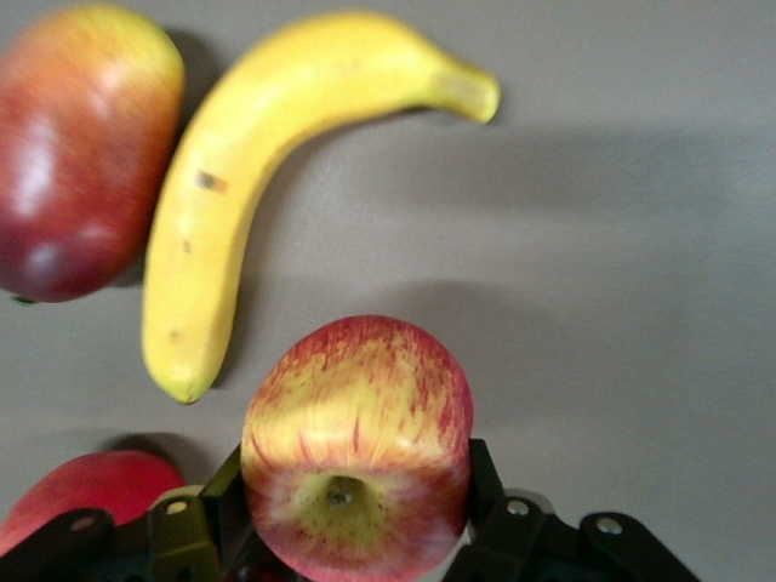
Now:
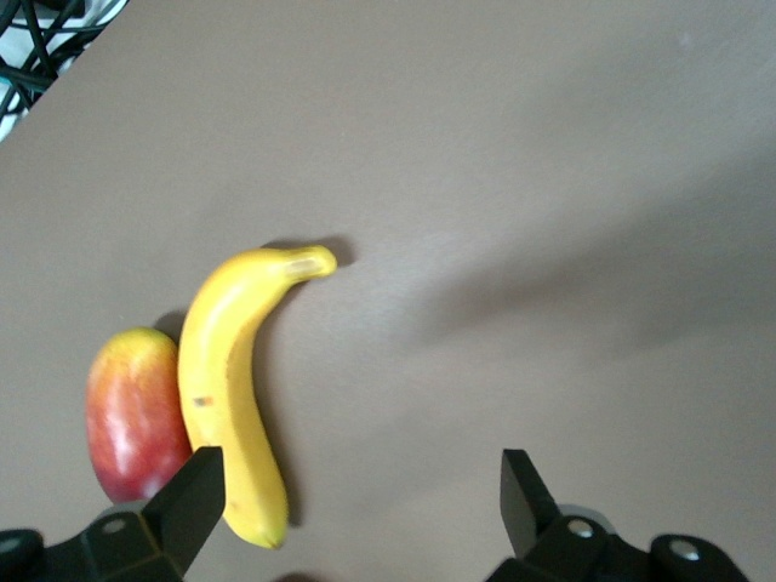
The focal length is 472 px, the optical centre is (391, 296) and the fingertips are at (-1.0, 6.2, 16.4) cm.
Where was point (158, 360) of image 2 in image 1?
[162, 87]
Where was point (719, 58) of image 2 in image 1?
out of view
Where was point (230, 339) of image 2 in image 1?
[301, 123]
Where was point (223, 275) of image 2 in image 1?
[349, 31]
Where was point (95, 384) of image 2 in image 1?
[40, 57]
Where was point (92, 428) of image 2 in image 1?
[2, 120]
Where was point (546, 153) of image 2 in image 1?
out of view
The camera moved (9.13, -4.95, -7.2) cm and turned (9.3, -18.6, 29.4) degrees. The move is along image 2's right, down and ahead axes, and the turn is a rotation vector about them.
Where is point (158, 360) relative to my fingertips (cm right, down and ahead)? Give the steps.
Match in image 1: (162, 87)
Lens distortion: small
Corrected for the turn = (162, 87) rotated by (-9.3, 18.6, -29.4) degrees = (287, 270)
Parallax in x = 287 - 158 = 129 px
Pixels from centre = 287 - 391 = -104 px
Depth = (focal length * move right - pixels from centre * move ahead) / parallax = (472 * 9.13 - (-104) * (-7.2)) / 129 = (4309.36 - 748.8) / 129 = 3560.56 / 129 = 27.6 cm
Right of the camera ≈ -13.8 cm
Down from the camera ≈ 3.8 cm
From the fingertips = (right, down, depth) - fingertips = (-13.8, 3.8, 27.6) - (-1.0, 6.2, 16.4) = (-12.8, -2.4, 11.2) cm
If I closed now, would that point be between the fingertips? no
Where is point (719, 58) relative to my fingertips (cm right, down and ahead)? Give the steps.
Match in image 1: out of view, so can't triangulate
Depth ≈ 19.3 cm
Right of the camera ≈ 13.6 cm
Down from the camera ≈ -9.8 cm
From the fingertips = (right, down, depth) - fingertips = (13.6, -9.8, 19.3) - (-1.0, 6.2, 16.4) = (14.6, -16.0, 2.9) cm
If I closed now, would that point be between the fingertips? no
